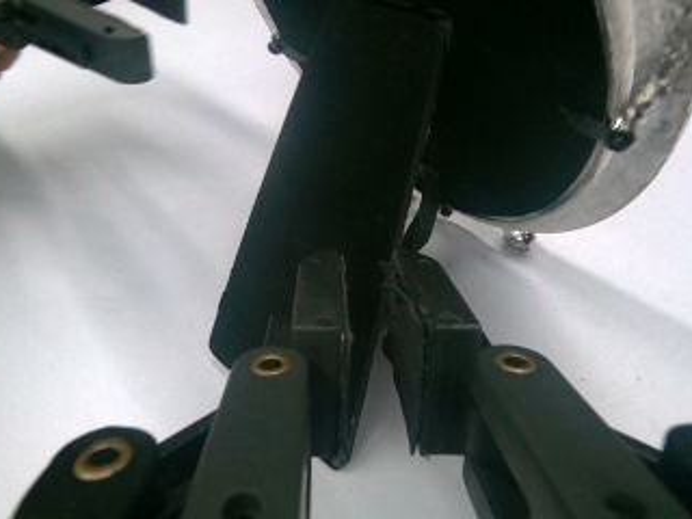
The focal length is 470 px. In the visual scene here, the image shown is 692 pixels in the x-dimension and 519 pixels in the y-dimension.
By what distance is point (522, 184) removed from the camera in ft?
0.500

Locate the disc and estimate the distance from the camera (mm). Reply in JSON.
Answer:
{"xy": [647, 107], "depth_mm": 99}

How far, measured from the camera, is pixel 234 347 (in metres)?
0.152

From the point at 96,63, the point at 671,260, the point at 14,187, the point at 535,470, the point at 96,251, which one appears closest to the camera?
the point at 535,470

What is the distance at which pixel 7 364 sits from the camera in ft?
0.603

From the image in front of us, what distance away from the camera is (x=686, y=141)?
237 mm

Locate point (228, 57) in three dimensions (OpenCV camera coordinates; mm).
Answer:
(-87, -148, 339)

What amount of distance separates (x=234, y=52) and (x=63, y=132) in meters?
0.132

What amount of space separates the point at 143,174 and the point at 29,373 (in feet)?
0.403

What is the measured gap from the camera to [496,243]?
0.204 meters

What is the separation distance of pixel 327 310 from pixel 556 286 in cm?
13.9

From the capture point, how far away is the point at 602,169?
4.64 inches

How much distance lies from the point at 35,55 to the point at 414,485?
428 millimetres

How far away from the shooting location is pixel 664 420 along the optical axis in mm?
152

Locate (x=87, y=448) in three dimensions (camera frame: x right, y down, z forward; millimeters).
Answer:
(-32, 23, 56)

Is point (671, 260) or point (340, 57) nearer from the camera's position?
point (340, 57)

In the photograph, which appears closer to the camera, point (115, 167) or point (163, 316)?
point (163, 316)

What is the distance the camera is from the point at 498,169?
15.9cm
